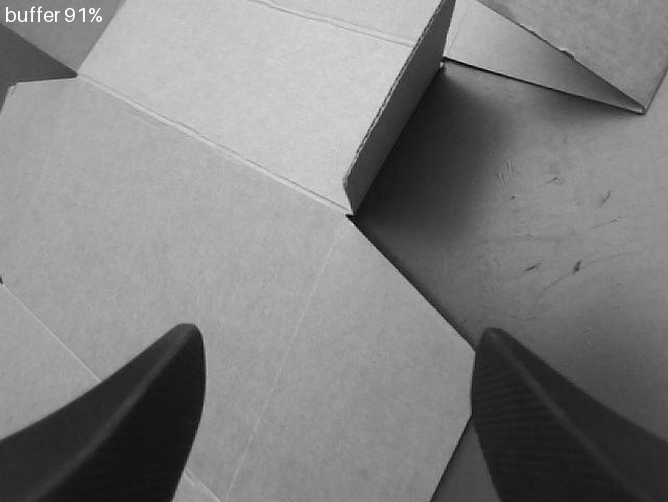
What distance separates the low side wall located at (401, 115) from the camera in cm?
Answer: 25.2 cm.
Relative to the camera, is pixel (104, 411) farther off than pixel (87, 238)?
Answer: No.
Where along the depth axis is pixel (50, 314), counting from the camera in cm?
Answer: 38.0 cm.
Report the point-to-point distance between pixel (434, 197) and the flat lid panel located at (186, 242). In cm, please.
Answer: 16.2 cm.
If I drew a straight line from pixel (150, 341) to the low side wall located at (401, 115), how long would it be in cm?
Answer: 21.3 cm.
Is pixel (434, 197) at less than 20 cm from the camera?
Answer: No.
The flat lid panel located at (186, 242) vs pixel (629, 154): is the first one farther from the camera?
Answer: Yes.
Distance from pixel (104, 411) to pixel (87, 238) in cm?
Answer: 32.9 cm.
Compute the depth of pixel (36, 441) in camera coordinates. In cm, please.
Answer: 7.2 cm.
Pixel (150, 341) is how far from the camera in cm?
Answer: 33.3 cm.
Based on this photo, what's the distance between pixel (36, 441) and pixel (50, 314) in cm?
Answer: 35.1 cm.
